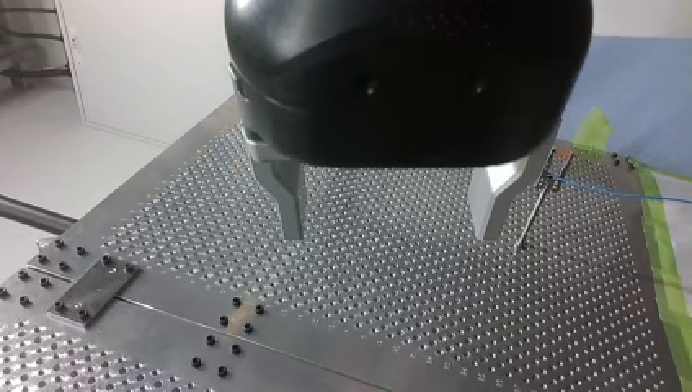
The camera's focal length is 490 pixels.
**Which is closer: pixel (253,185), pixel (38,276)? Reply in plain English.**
Pixel (38,276) is closest.

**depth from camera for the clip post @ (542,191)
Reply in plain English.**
About 27.0 in.

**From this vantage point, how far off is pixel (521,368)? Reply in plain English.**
Pixel (521,368) sits about 22.8 in away.

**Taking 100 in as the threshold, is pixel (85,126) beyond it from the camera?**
no

